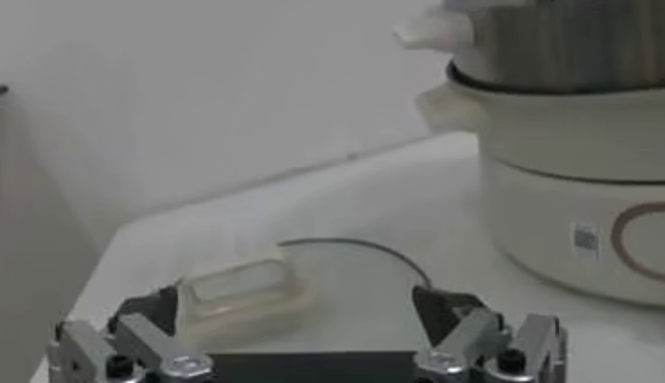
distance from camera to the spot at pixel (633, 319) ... 0.391 m
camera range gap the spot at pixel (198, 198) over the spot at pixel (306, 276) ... 0.253 m
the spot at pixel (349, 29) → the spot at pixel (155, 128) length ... 0.277 m
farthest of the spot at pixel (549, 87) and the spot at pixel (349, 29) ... the spot at pixel (349, 29)
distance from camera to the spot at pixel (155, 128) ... 0.743 m
